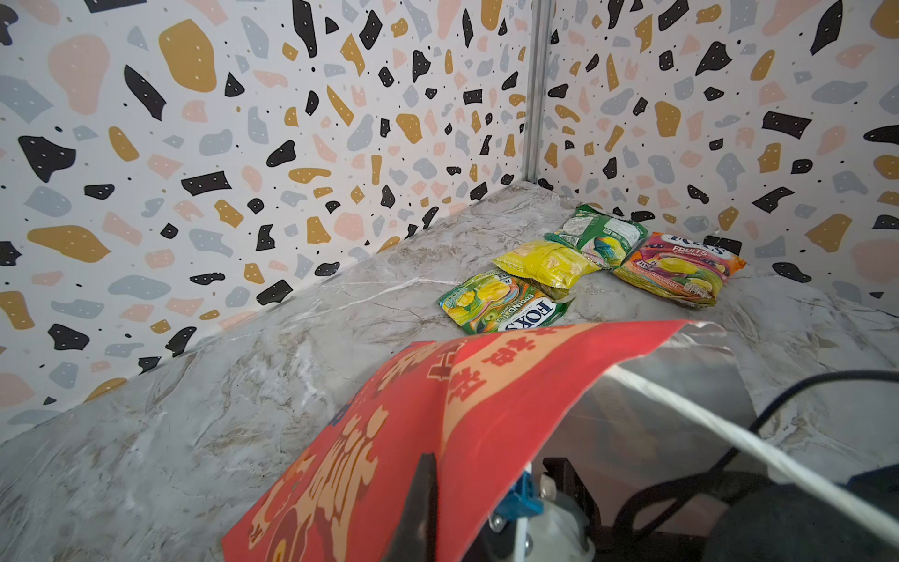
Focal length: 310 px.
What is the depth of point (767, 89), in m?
0.457
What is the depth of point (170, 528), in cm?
30.6
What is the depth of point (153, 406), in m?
0.408
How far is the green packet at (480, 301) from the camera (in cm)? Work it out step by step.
Actual span ≈ 15.6 cm
Edges: (440, 306), (546, 294)
Apparent span = √((546 - 440)² + (306 - 294)²) = 107 px
Depth = focal length · actual span / apparent span = 310 · 15.6 / 107 = 45.2 cm
